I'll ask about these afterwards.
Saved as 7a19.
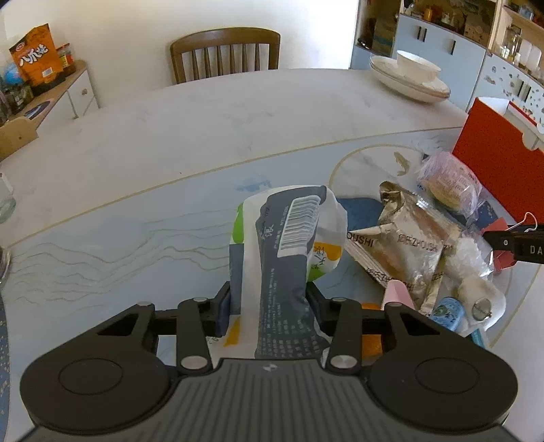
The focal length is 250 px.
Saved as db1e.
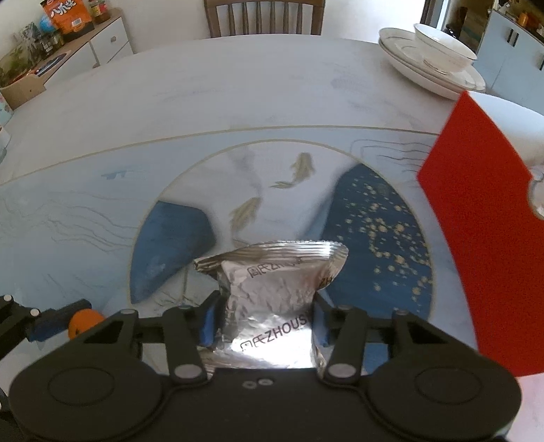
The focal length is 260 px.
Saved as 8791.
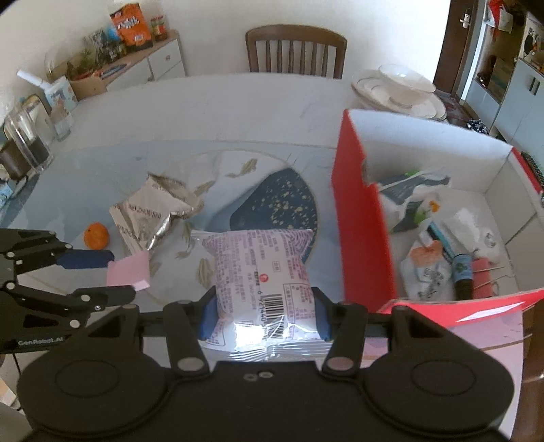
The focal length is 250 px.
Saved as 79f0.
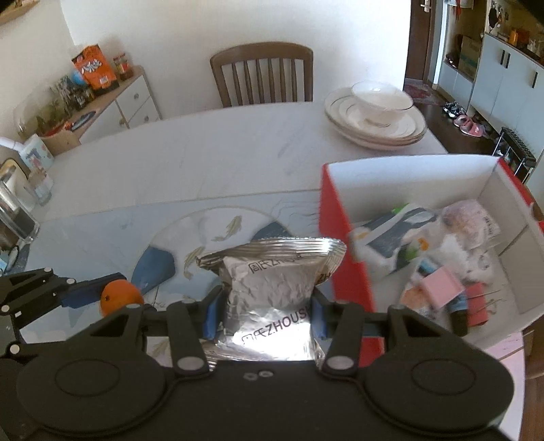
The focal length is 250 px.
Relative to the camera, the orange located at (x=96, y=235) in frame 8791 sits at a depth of 269 mm.
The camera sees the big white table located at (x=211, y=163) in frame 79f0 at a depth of 447 mm.
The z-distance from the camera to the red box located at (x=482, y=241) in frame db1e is 151 mm.
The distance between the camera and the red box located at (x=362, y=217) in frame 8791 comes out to 198 mm.
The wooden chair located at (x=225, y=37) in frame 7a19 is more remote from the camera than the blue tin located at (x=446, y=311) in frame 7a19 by 679 mm.
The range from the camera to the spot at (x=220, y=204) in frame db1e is 217 mm.
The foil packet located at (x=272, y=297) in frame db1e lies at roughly 116 mm from the camera.
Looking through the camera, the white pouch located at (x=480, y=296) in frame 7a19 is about 144 mm away.
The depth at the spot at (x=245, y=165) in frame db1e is 238 mm.
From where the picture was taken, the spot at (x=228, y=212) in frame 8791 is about 308 mm away.
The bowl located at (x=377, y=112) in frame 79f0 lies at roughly 367 mm from the camera.
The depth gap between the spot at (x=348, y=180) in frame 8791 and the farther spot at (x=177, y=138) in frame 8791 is 167 mm.
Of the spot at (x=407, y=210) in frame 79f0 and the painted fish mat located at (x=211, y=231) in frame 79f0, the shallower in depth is the spot at (x=407, y=210) in frame 79f0.
